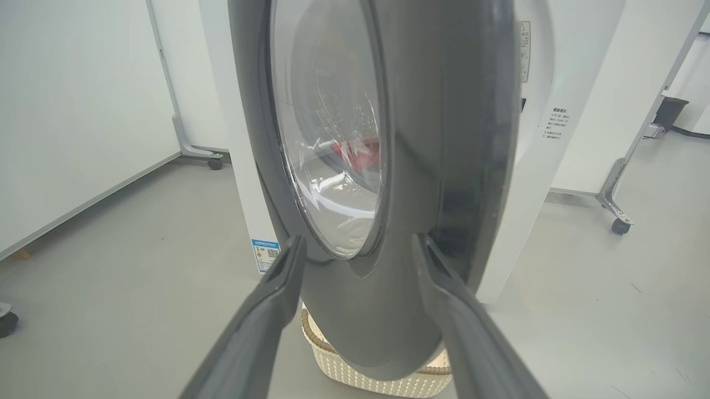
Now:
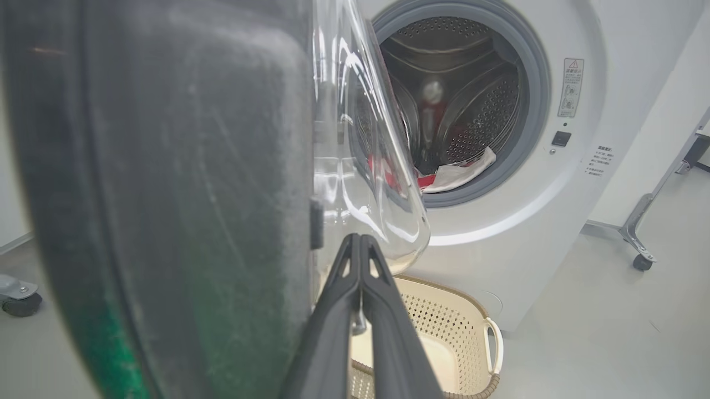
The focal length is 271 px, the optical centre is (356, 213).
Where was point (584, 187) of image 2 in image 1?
[545, 152]
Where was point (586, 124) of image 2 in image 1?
[539, 88]
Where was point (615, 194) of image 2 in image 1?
[589, 161]
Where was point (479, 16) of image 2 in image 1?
out of view
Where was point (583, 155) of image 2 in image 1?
[539, 119]
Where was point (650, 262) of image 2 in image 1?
[628, 225]
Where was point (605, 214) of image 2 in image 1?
[582, 182]
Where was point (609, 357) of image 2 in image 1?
[591, 320]
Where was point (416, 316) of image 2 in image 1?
hidden
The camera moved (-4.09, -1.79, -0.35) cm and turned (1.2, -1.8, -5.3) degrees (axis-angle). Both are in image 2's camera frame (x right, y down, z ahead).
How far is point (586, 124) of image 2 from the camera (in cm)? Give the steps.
In image 1: (539, 88)
Lens distortion: too large to triangulate
Depth ≈ 37.4 cm
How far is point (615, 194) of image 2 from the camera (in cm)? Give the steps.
In image 1: (589, 161)
Lens distortion: too large to triangulate
Depth ≈ 95.5 cm
